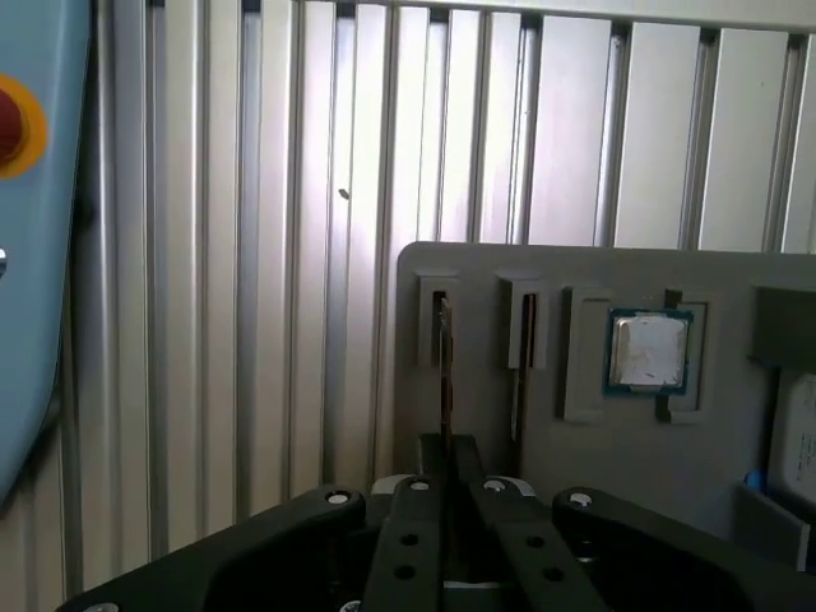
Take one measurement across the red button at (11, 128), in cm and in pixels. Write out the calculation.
Actual size ≈ 2.0 cm
Endpoints: (11, 98), (11, 158)
Size in pixels = 158 − 98 = 60 px
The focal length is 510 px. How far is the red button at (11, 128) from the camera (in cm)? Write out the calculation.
Depth = focal length × actual size / size in pixels = 510 × 2.0 / 60 = 17.0 cm
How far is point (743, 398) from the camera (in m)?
0.229
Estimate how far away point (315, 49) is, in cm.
21.3
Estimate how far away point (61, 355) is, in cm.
22.4
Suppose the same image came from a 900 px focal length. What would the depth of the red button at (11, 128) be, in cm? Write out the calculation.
Depth = focal length × actual size / size in pixels = 900 × 2.0 / 60 = 30.0 cm
